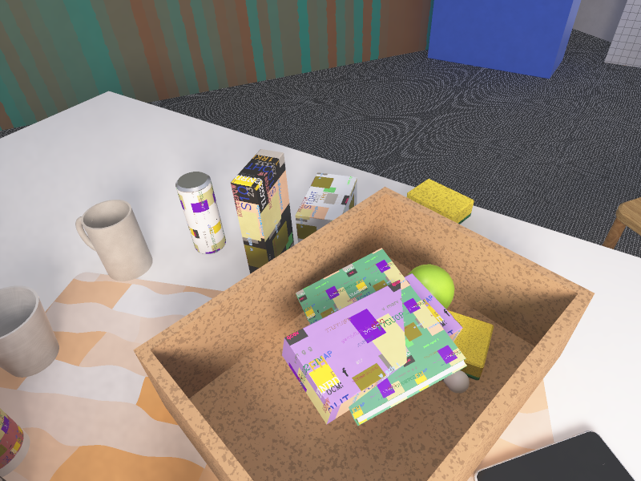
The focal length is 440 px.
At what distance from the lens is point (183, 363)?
504mm

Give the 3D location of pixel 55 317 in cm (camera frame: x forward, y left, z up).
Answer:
(65.3, 39.0, -11.3)

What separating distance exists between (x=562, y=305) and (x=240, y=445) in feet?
1.313

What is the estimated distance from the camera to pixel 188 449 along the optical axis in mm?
500

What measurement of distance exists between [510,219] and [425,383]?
0.444 m

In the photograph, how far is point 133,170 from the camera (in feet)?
3.121

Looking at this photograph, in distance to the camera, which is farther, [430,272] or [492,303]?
[492,303]

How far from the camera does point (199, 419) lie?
399 millimetres

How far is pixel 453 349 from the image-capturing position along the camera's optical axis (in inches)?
17.45

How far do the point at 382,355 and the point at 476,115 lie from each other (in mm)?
2334

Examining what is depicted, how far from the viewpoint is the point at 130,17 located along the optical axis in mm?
2497

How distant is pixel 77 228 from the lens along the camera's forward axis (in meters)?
0.692

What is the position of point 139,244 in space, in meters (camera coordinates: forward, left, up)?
(0.685, 0.281, -0.007)

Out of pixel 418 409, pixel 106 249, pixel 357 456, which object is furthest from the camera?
pixel 106 249

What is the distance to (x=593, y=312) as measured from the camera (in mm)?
618

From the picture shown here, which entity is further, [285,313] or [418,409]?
[285,313]

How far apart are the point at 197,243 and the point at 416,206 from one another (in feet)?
1.165

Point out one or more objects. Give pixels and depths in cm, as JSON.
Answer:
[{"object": "box", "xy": [356, 347], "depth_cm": 45.3}, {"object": "sponge", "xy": [442, 200], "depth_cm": 76.5}, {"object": "mug", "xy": [115, 240], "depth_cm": 64.9}, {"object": "bulb", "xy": [457, 381], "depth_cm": 51.7}]
